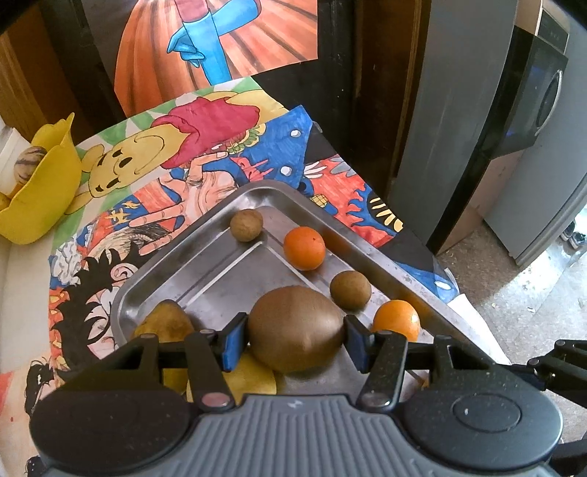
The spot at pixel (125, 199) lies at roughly 10.2 in from the camera.
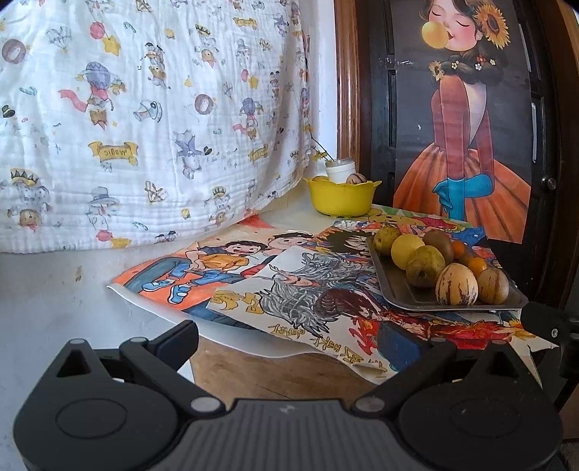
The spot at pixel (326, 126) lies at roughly 34.6 in from the camera.
